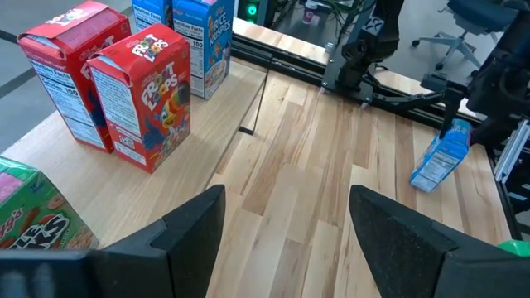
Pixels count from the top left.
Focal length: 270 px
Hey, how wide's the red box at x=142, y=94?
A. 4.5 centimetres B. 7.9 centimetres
B.
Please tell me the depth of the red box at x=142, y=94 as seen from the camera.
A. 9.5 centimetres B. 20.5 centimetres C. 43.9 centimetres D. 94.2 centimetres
B.
